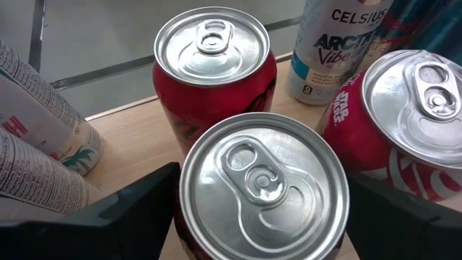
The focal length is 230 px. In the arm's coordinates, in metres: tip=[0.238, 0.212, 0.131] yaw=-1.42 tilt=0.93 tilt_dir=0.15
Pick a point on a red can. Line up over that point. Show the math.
Red can: at (263, 180)
Going straight down, the gripper lands at: (254, 172)
Error right in the picture ≈ 0.000 m
Error up in the picture ≈ -0.016 m
Picture right, in the arm's axes = (cos(yaw), sin(yaw)) = (cos(-1.42), sin(-1.42)) = (0.150, -0.989)
Picture up, in the arm's axes = (-sin(yaw), cos(yaw)) = (0.989, 0.150)
Move = error right × picture right + error up × picture up = 0.000 × (0.150, -0.989) + (-0.016) × (0.989, 0.150) = (-0.016, -0.002) m
New position = tip + move = (0.238, 0.212) + (-0.016, -0.002) = (0.222, 0.210) m
Length of the move = √((-0.016)² + (-0.002)²) = 0.016 m
Lined up already (within 0.02 m)? 0.016 < 0.02, so yes
